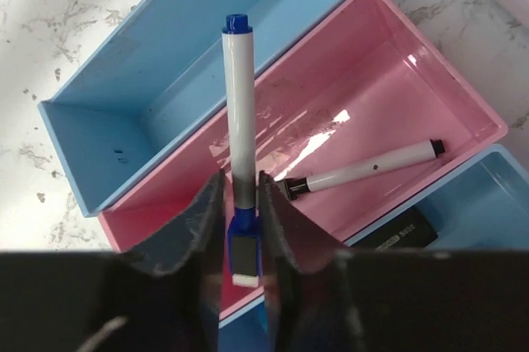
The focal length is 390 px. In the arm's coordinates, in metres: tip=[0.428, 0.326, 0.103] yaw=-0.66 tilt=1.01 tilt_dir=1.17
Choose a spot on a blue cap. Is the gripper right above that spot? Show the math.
Blue cap: pixel (238, 25)
Spot straight below the gripper: (241, 183)
Gap right in the image ≈ 0.016 m
Gap up in the image ≈ 0.048 m
Image right, in the arm's axes = (cos(yaw), sin(yaw)) = (cos(-0.66), sin(-0.66)) = (0.790, -0.613)
Image up, in the arm's axes = (-sin(yaw), cos(yaw)) = (0.613, 0.790)
Move = gap right * image right + gap up * image up = 0.016 * (0.790, -0.613) + 0.048 * (0.613, 0.790) = (0.042, 0.028) m
Target = tip + move = (0.428, 0.326) + (0.042, 0.028) = (0.470, 0.354) m
Length of the move = sqrt(0.042^2 + 0.028^2) = 0.050 m
Lined up (within 0.02 m)? 0.050 >= 0.02, so no
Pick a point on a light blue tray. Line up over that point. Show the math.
Light blue tray: pixel (189, 21)
Spot straight below the gripper: (241, 183)
Gap right in the image ≈ -0.053 m
Gap up in the image ≈ 0.091 m
Image right, in the arm's axes = (cos(yaw), sin(yaw)) = (cos(-0.66), sin(-0.66)) = (0.790, -0.613)
Image up, in the arm's axes = (-sin(yaw), cos(yaw)) = (0.613, 0.790)
Move = gap right * image right + gap up * image up = -0.053 * (0.790, -0.613) + 0.091 * (0.613, 0.790) = (0.014, 0.104) m
Target = tip + move = (0.428, 0.326) + (0.014, 0.104) = (0.442, 0.430) m
Length of the move = sqrt(0.014^2 + 0.104^2) = 0.105 m
Lined up before the move (within 0.02 m)? 0.105 >= 0.02, so no
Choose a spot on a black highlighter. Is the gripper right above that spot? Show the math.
Black highlighter: pixel (405, 234)
Spot straight below the gripper: (241, 183)
Gap right in the image ≈ 0.057 m
Gap up in the image ≈ -0.028 m
Image right, in the arm's axes = (cos(yaw), sin(yaw)) = (cos(-0.66), sin(-0.66)) = (0.790, -0.613)
Image up, in the arm's axes = (-sin(yaw), cos(yaw)) = (0.613, 0.790)
Move = gap right * image right + gap up * image up = 0.057 * (0.790, -0.613) + (-0.028) * (0.613, 0.790) = (0.028, -0.057) m
Target = tip + move = (0.428, 0.326) + (0.028, -0.057) = (0.456, 0.269) m
Length of the move = sqrt(0.028^2 + (-0.057)^2) = 0.064 m
Lined up (within 0.02 m)? 0.064 >= 0.02, so no
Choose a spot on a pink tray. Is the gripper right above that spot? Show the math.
Pink tray: pixel (397, 80)
Spot straight below the gripper: (241, 183)
Gap right in the image ≈ 0.056 m
Gap up in the image ≈ 0.052 m
Image right, in the arm's axes = (cos(yaw), sin(yaw)) = (cos(-0.66), sin(-0.66)) = (0.790, -0.613)
Image up, in the arm's axes = (-sin(yaw), cos(yaw)) = (0.613, 0.790)
Move = gap right * image right + gap up * image up = 0.056 * (0.790, -0.613) + 0.052 * (0.613, 0.790) = (0.076, 0.007) m
Target = tip + move = (0.428, 0.326) + (0.076, 0.007) = (0.504, 0.333) m
Length of the move = sqrt(0.076^2 + 0.007^2) = 0.076 m
Lined up (within 0.02 m)? 0.076 >= 0.02, so no
